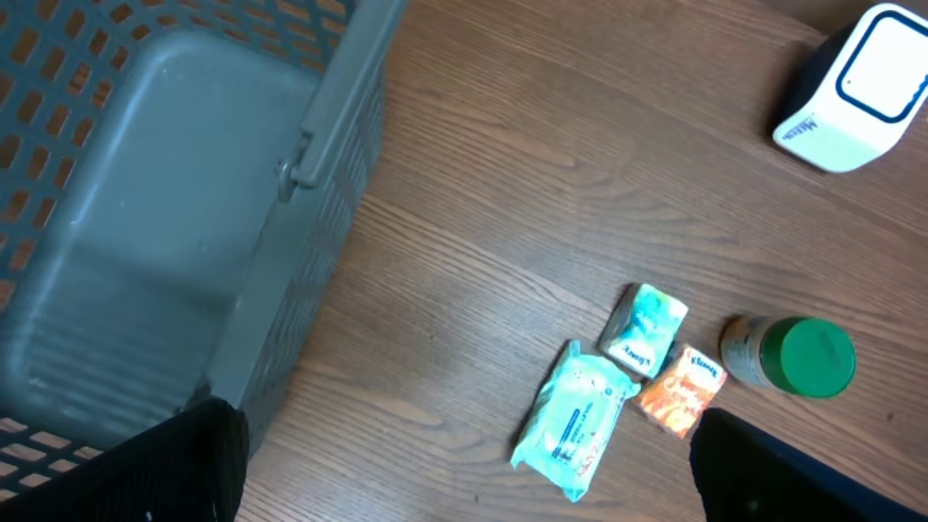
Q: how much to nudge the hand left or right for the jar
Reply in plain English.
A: It's 265 mm to the right.
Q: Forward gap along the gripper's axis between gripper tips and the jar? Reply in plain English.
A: That'd be 240 mm.
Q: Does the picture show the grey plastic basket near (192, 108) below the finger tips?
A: No.
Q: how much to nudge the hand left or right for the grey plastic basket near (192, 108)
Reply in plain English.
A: Best guess: 250 mm to the left.
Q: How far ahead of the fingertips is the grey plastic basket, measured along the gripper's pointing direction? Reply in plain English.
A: Roughly 371 mm.
